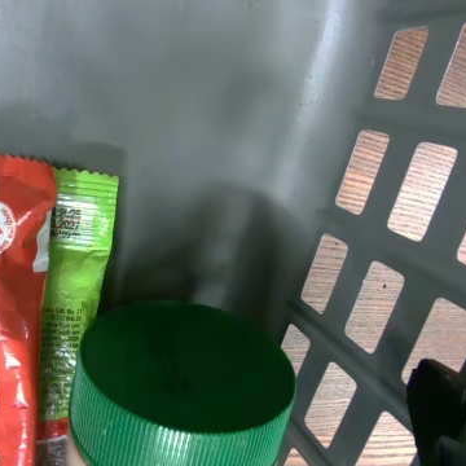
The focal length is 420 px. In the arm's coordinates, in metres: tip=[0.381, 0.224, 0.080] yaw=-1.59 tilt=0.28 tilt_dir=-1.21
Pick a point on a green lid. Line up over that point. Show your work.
Green lid: at (184, 390)
Spot straight below the gripper: (155, 271)
Error right in the picture: about 0.000 m
Error up in the picture: about -0.015 m
Picture right, in the arm's axes = (cos(yaw), sin(yaw)) = (cos(-1.59), sin(-1.59)) = (-0.019, -1.000)
Picture up, in the arm's axes = (-sin(yaw), cos(yaw)) = (1.000, -0.019)
Move = error right * picture right + error up * picture up = 0.000 * (-0.019, -1.000) + (-0.015) * (1.000, -0.019) = (-0.015, 0.000) m
Goal = tip + move = (0.381, 0.224) + (-0.015, 0.000) = (0.366, 0.224) m
Distance to move = sqrt((-0.015)^2 + 0.000^2) = 0.015 m
Already lined up (within 0.02 m)? 0.015 < 0.02, so yes
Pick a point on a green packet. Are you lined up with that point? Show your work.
Green packet: at (87, 189)
Spot straight below the gripper: (155, 271)
Error right in the picture: about -0.021 m
Error up in the picture: about 0.032 m
Picture right, in the arm's axes = (cos(yaw), sin(yaw)) = (cos(-1.59), sin(-1.59)) = (-0.019, -1.000)
Picture up, in the arm's axes = (-sin(yaw), cos(yaw)) = (1.000, -0.019)
Move = error right * picture right + error up * picture up = -0.021 * (-0.019, -1.000) + 0.032 * (1.000, -0.019) = (0.032, 0.020) m
Goal = tip + move = (0.381, 0.224) + (0.032, 0.020) = (0.413, 0.244) m
Distance to move = sqrt(0.032^2 + 0.020^2) = 0.038 m
Lined up (within 0.02 m)? 0.038 >= 0.02, so no
